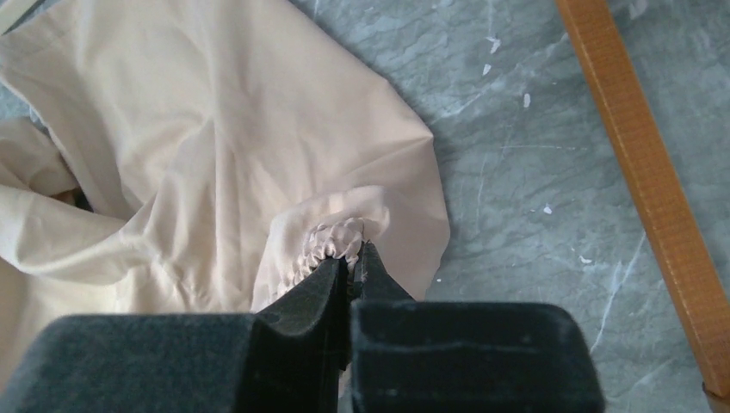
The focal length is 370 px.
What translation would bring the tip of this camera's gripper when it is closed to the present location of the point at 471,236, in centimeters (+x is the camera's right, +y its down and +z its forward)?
(6.9, 0.1, 8.7)

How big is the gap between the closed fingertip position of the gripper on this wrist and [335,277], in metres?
0.048

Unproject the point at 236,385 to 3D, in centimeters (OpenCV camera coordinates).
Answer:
(-1.1, 1.5, 3.1)

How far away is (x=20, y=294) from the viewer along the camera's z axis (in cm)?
32.2

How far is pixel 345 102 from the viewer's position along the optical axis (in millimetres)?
251

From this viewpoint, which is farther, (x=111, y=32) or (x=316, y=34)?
(x=111, y=32)

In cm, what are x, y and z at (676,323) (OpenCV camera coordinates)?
(16.7, 6.5, 20.3)

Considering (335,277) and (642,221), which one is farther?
(642,221)

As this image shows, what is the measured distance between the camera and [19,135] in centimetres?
29.1

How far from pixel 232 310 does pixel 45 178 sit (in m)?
0.186

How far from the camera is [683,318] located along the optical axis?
0.607 ft

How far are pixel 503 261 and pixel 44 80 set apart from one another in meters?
0.403

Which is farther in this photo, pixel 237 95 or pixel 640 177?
pixel 237 95

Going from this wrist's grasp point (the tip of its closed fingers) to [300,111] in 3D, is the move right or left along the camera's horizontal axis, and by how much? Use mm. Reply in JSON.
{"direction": "left", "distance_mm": 43}

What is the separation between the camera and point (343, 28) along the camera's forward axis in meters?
0.262

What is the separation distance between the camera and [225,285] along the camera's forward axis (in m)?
0.267

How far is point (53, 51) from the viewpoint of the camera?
33.2 centimetres

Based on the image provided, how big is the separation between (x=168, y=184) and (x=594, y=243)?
28.9cm

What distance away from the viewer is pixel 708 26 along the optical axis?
195 mm

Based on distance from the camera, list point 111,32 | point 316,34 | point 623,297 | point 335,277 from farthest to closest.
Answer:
point 111,32, point 316,34, point 623,297, point 335,277

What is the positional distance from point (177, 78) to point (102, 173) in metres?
0.104

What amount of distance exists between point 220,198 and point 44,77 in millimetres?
218

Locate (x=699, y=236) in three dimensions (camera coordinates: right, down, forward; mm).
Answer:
(161, 16, 182)

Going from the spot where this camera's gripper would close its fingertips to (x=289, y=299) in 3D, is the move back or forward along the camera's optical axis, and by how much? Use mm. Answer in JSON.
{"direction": "back", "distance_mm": 63}

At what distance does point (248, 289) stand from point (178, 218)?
0.238 feet

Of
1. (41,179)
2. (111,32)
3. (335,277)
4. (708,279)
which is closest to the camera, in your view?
(335,277)

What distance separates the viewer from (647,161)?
7.33 inches
